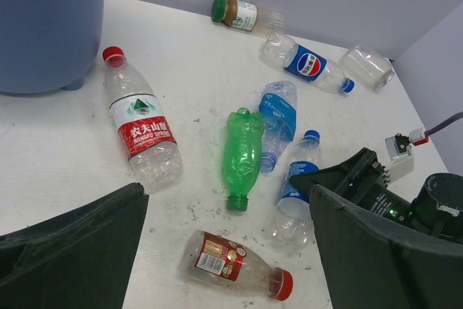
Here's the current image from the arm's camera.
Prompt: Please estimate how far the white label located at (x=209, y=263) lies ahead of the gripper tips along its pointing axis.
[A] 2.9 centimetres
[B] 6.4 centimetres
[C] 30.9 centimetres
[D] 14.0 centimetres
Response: A

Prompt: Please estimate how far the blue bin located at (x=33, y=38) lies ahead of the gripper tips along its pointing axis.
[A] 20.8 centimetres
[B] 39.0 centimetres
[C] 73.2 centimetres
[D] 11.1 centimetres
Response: A

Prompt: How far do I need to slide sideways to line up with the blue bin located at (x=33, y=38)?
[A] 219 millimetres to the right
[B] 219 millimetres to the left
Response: B

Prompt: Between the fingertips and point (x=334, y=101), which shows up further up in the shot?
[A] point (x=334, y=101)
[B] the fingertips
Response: A

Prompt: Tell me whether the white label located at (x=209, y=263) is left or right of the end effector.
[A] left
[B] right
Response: A

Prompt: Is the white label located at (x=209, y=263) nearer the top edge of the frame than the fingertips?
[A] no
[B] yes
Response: A

